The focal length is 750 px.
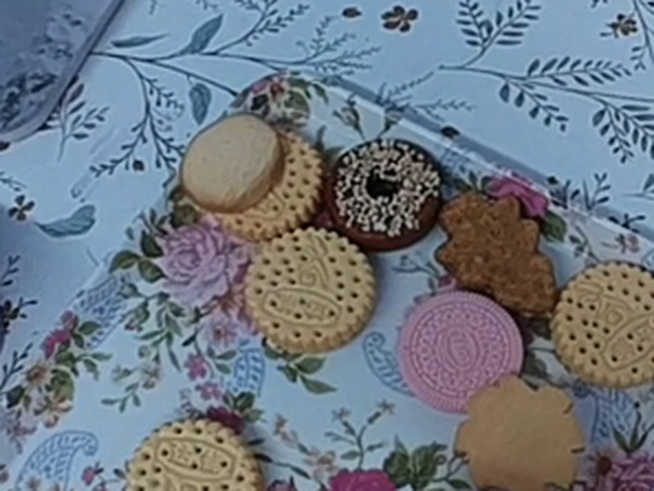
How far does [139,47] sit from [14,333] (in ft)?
0.484

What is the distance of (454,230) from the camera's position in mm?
274

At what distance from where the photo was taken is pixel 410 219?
27.2 cm

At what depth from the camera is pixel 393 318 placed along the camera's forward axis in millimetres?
273

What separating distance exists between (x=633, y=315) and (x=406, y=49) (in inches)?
6.24

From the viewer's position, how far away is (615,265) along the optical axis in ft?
0.856

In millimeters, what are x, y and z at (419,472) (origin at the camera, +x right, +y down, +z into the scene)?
(30, 77, 247)

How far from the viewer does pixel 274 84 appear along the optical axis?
312 millimetres

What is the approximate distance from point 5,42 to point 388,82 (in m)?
0.203

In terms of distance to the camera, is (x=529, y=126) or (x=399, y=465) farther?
(x=529, y=126)

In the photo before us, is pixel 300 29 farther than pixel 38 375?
Yes

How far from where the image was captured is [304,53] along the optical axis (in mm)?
338

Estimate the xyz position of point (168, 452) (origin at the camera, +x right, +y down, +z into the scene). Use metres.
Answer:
(-0.056, 0.070, 0.249)

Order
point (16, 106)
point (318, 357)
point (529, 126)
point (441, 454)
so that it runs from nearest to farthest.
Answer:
1. point (441, 454)
2. point (318, 357)
3. point (529, 126)
4. point (16, 106)

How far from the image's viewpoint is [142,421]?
26.7cm

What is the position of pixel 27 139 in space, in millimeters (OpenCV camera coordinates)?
(-142, -47, 334)

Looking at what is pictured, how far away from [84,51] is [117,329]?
0.477 feet

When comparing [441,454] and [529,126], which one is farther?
[529,126]

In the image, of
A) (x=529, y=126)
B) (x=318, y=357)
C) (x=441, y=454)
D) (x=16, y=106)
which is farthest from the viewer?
(x=16, y=106)

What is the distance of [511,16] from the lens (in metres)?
0.335

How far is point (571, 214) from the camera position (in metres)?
0.271

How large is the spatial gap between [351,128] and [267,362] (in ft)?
0.337
